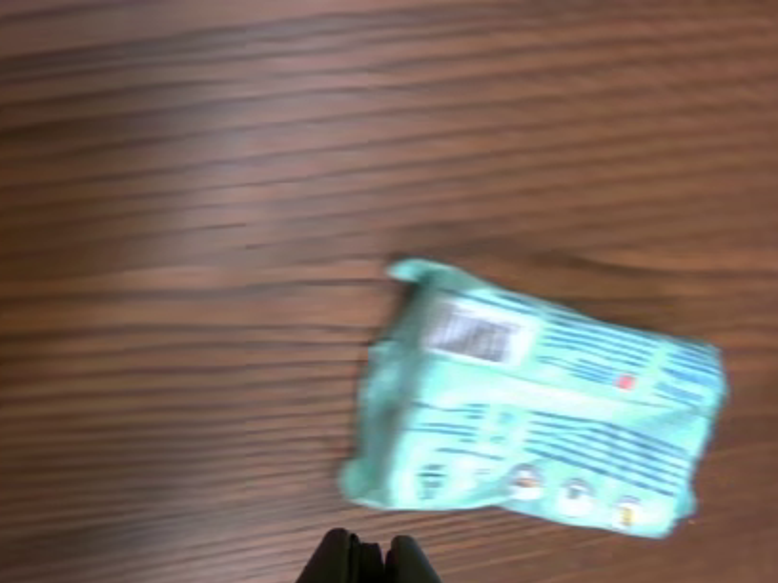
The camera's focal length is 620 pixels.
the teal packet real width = 6.9 cm.
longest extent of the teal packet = 11.6 cm.
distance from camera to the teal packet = 19.4 cm.
